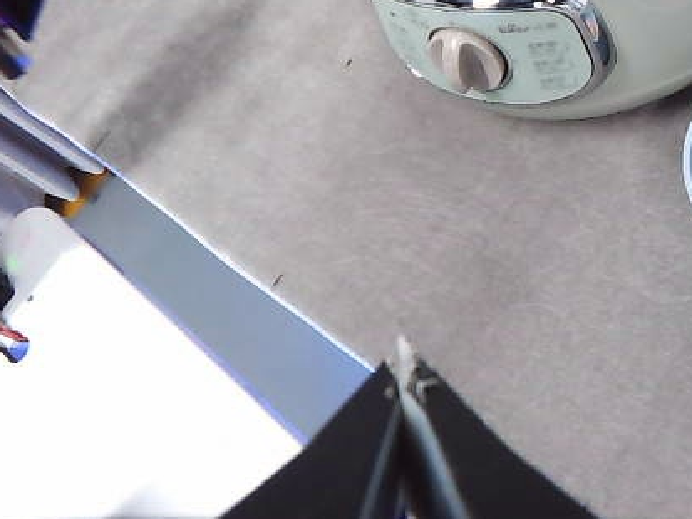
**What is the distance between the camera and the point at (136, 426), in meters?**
0.473 m

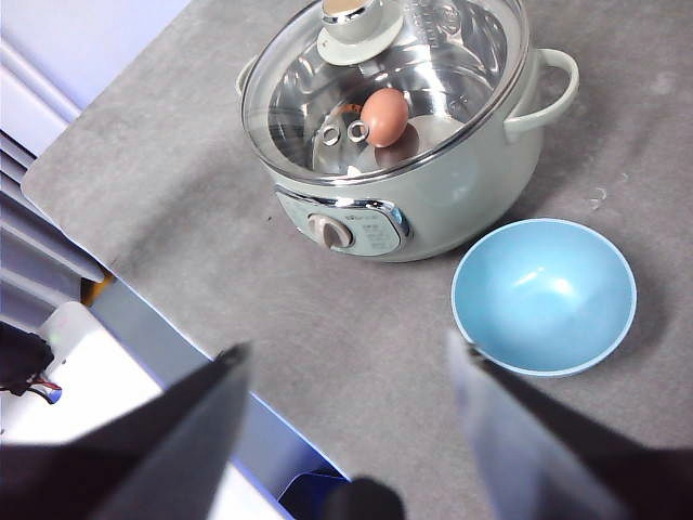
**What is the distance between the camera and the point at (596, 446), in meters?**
0.081 m

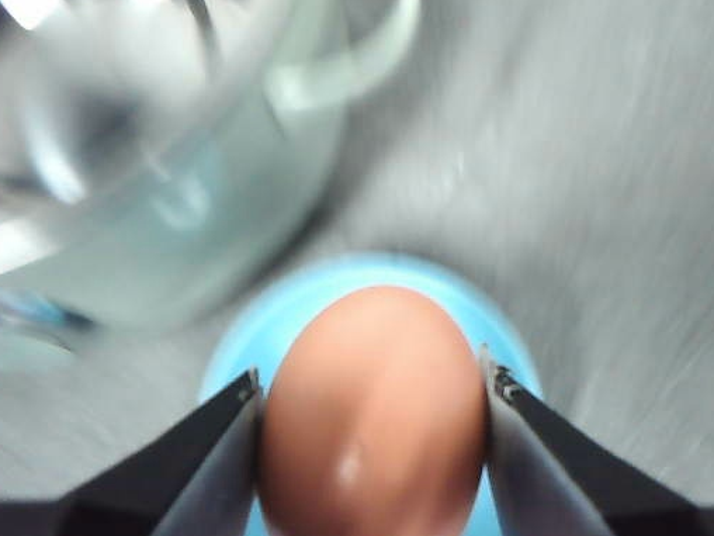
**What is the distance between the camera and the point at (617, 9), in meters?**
0.313 m

